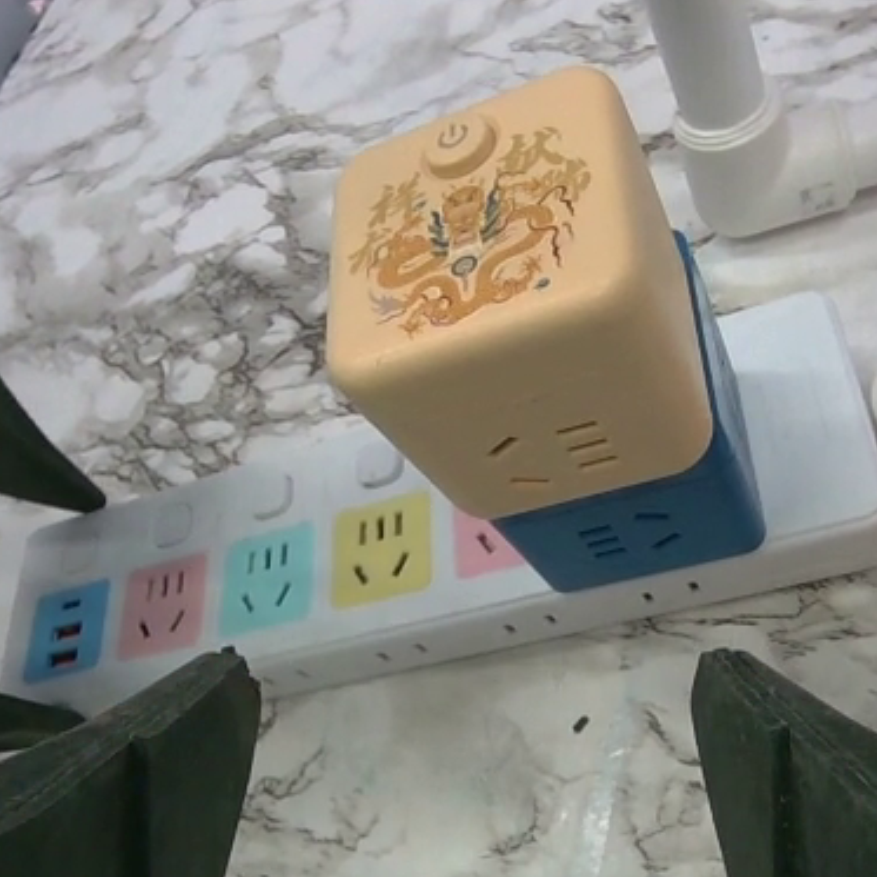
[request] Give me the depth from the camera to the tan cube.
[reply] 145 mm
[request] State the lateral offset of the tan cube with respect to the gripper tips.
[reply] Right by 7 mm
